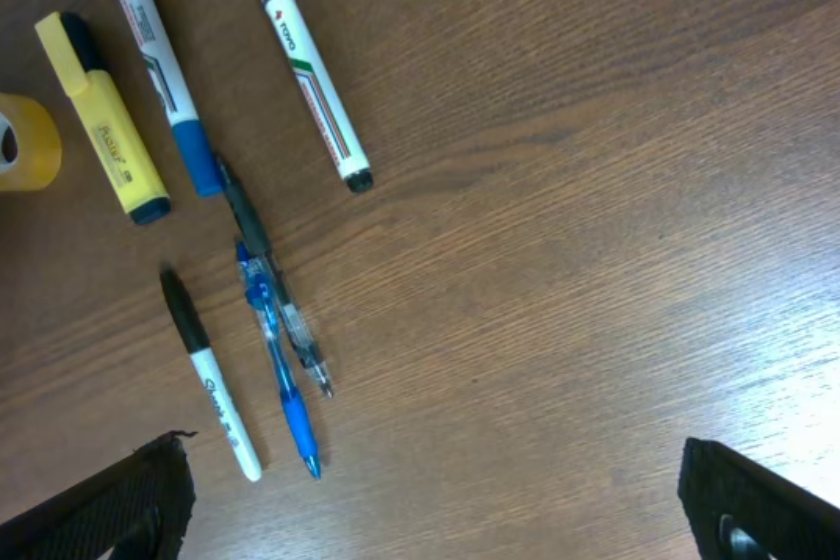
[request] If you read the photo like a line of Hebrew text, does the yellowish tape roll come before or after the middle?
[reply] After.
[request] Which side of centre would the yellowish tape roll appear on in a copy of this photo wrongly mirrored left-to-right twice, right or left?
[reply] Left.
